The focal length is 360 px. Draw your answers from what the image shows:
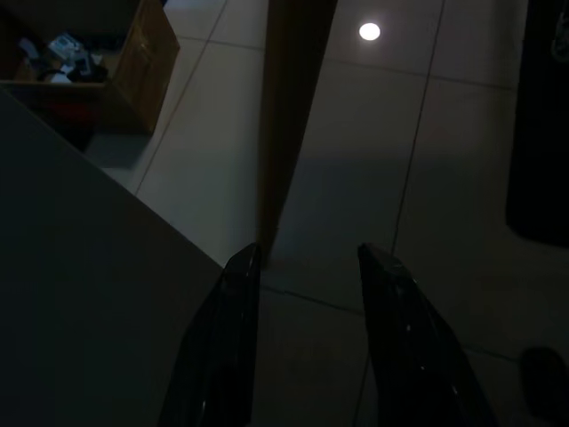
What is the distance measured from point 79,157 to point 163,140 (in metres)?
0.69

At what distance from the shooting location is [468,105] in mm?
841

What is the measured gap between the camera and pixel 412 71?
0.89m

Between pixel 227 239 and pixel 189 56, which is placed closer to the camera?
pixel 227 239

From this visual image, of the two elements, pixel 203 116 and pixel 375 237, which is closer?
pixel 375 237

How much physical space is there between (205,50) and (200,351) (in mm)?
1055

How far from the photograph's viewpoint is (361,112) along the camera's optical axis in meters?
0.87

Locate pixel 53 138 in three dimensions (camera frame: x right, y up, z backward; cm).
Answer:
(-15.6, 5.1, -23.6)

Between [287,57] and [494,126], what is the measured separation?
733 mm

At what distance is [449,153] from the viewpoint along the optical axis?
81.4cm

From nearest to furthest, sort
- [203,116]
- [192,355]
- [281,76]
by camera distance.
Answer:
1. [192,355]
2. [281,76]
3. [203,116]

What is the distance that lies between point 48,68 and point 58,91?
29.0 centimetres

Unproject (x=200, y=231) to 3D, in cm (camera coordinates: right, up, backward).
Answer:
(-19.5, -4.1, -81.8)

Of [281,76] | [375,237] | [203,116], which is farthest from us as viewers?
[203,116]

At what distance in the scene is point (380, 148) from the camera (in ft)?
2.74

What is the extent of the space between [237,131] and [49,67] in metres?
0.61

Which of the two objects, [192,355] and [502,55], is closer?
[192,355]

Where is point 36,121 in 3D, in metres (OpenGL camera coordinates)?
(-0.158, 0.059, -0.222)

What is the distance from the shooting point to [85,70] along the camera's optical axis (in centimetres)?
92.5

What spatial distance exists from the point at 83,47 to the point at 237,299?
1.18 metres

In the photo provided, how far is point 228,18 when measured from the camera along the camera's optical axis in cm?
101.3

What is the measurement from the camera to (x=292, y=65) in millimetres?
281

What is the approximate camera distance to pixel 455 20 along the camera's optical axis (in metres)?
0.92
